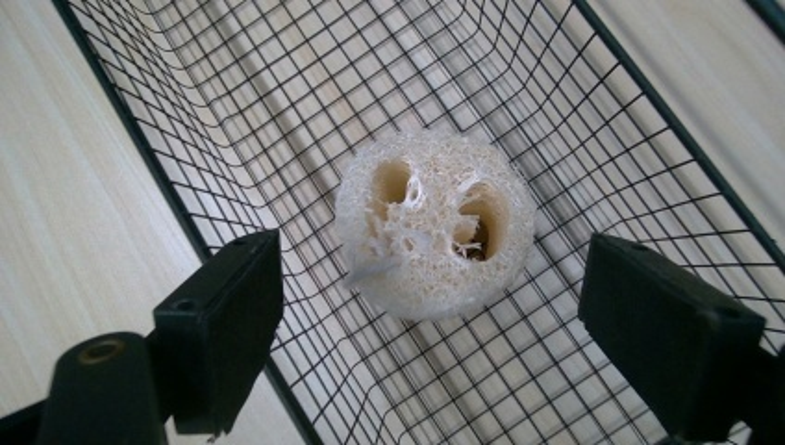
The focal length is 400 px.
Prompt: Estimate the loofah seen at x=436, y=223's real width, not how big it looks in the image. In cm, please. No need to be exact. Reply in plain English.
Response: The loofah seen at x=436, y=223 measures 6 cm across.

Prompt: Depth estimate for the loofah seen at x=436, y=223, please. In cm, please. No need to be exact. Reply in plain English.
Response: Relative to the camera, the loofah seen at x=436, y=223 sits at a depth of 12 cm.

